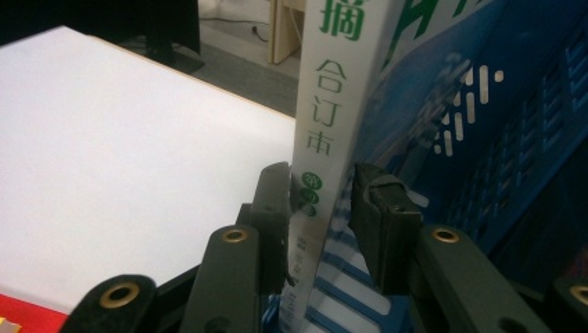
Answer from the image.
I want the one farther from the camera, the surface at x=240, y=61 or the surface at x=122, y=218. the surface at x=240, y=61
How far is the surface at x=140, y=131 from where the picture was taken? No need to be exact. 13 inches
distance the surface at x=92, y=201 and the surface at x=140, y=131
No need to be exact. 4 inches
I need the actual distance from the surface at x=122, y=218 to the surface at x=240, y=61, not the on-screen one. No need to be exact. 62 inches
